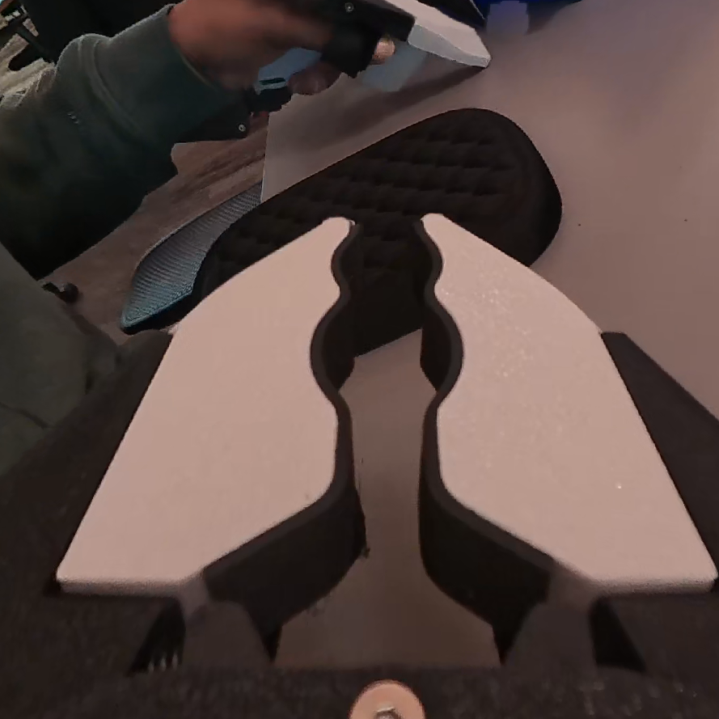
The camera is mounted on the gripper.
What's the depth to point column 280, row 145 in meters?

About 0.438 m

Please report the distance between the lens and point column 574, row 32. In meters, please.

About 0.337 m

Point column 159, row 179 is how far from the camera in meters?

About 0.470 m

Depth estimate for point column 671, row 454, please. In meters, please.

About 0.077 m

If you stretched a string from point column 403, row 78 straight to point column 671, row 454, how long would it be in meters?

About 0.384 m

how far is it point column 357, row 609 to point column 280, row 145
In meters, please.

About 0.325 m

